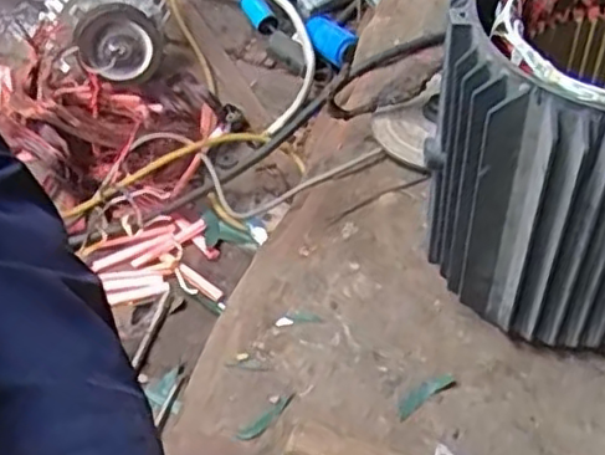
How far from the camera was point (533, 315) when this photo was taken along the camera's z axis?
630mm

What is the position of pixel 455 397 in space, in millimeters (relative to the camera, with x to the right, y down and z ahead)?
(127, 140, 648)

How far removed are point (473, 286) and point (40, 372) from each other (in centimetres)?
44.4

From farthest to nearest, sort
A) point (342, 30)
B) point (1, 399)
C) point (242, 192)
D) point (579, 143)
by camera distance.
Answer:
1. point (342, 30)
2. point (242, 192)
3. point (579, 143)
4. point (1, 399)

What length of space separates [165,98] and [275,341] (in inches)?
19.54

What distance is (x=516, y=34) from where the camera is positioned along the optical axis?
54.6 cm

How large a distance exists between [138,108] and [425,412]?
2.036 feet

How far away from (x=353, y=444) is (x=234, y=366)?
142 mm

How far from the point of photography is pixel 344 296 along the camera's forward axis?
72.1 centimetres

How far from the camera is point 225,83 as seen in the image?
1193 millimetres

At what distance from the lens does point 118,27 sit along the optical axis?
1110mm

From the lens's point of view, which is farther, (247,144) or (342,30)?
(342,30)

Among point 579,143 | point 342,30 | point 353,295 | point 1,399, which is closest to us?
point 1,399

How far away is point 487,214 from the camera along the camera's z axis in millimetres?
594

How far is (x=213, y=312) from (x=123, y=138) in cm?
25.1

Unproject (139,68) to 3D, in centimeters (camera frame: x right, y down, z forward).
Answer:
(-22.4, -22.1, 110.9)

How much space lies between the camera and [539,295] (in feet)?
1.992

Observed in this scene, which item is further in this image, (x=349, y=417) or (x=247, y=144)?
(x=247, y=144)

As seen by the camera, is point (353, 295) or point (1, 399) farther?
point (353, 295)

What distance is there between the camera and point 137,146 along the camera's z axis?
1.005 m

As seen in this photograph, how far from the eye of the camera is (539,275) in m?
0.590

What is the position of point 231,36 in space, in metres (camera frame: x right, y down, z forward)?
(-0.115, -0.312, 1.286)

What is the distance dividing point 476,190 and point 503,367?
17.6 centimetres
